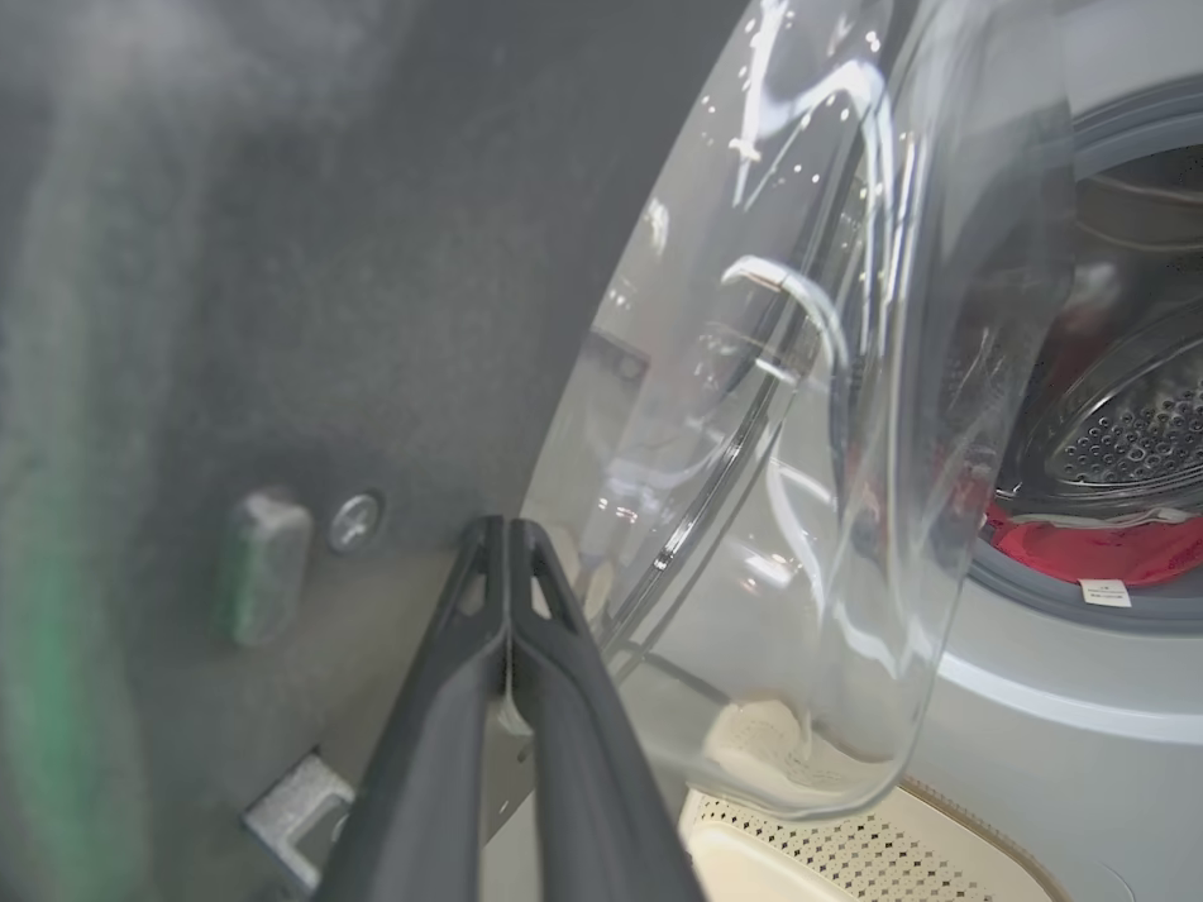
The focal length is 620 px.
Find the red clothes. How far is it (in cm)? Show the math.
Position in the image: (1125, 548)
Opposite edges: (1130, 586), (1131, 524)
Span in the image = sqrt((1131 - 1130)**2 + (586 - 524)**2) = 62 px
True span ~ 4.3 cm
Depth = focal length * true span / span in the image = 620 * 4.3 / 62 = 43.0 cm
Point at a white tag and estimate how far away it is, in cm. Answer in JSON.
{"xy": [1103, 592], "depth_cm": 40.8}
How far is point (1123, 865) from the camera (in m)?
0.45
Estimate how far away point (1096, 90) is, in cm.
31.8
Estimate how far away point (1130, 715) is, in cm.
41.2
